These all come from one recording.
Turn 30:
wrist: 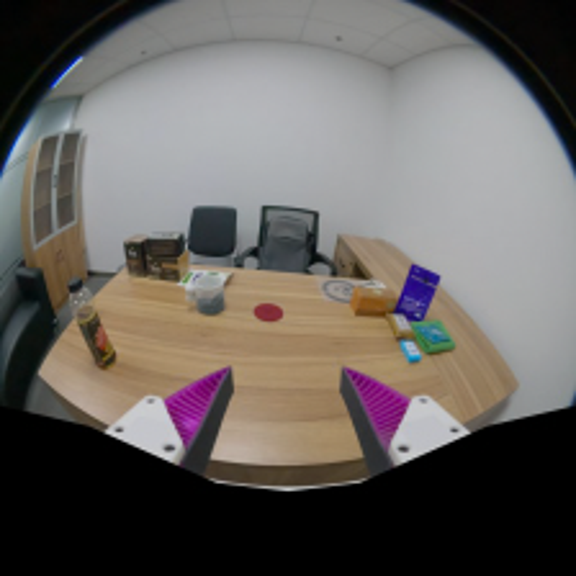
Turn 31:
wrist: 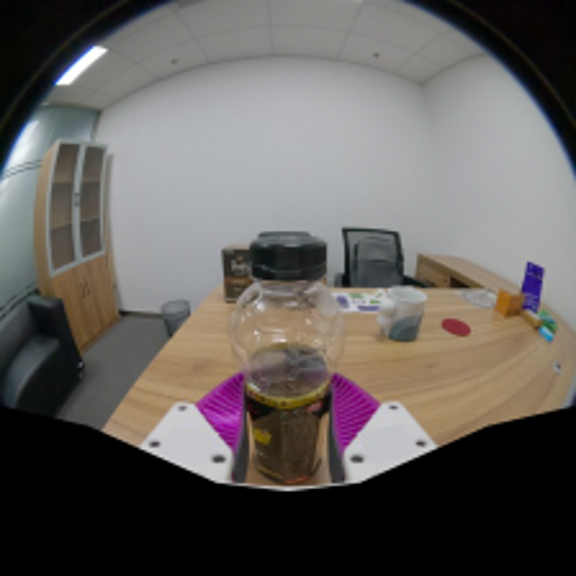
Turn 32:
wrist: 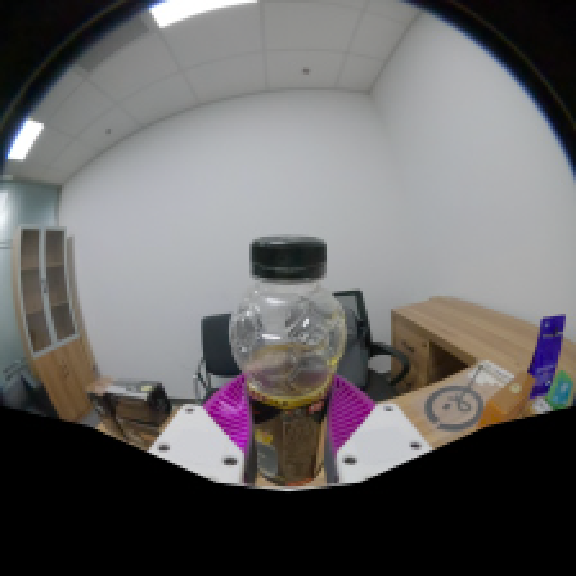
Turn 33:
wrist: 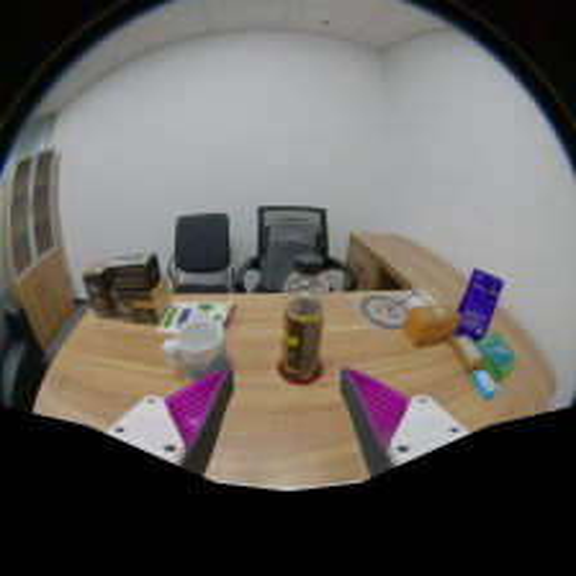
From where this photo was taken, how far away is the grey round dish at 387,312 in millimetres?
Looks like 611 mm.
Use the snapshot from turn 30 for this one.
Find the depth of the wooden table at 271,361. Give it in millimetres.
521 mm from the camera.
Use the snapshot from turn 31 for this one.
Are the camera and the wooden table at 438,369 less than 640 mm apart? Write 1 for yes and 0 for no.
1
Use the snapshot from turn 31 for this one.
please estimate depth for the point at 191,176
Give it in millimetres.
The point at 191,176 sits about 1577 mm away.
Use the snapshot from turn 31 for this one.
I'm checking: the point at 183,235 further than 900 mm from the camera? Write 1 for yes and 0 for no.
1
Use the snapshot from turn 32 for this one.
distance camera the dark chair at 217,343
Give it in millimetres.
The depth is 1315 mm.
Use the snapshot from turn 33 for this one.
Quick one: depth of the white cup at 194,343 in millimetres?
401 mm or so.
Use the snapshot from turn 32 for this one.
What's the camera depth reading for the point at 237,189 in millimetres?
Looks like 1466 mm.
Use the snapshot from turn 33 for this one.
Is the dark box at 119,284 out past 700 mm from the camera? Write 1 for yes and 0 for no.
0
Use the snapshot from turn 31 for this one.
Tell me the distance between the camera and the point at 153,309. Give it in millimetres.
It's 1971 mm away.
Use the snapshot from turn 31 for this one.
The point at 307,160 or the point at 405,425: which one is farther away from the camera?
The point at 307,160 is the more distant one.
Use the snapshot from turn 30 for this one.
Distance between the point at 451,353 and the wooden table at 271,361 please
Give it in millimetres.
I get 603 mm.
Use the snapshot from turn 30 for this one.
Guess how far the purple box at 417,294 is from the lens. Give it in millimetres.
Approximately 711 mm.
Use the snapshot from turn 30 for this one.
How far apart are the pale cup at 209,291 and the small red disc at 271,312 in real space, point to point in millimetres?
Looks like 203 mm.
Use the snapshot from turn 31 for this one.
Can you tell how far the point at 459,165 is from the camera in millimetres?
Its depth is about 1234 mm.
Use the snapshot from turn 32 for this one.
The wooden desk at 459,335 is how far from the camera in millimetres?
About 676 mm.
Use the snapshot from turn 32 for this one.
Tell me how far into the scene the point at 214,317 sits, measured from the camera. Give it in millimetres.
I'd say 1332 mm.
